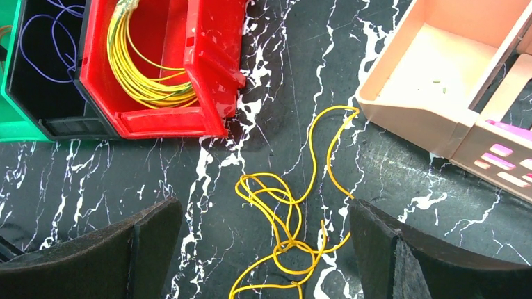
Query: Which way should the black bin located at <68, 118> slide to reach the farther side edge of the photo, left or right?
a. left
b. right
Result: b
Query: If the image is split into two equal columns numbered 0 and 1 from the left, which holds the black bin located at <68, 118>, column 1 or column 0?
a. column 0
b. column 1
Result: a
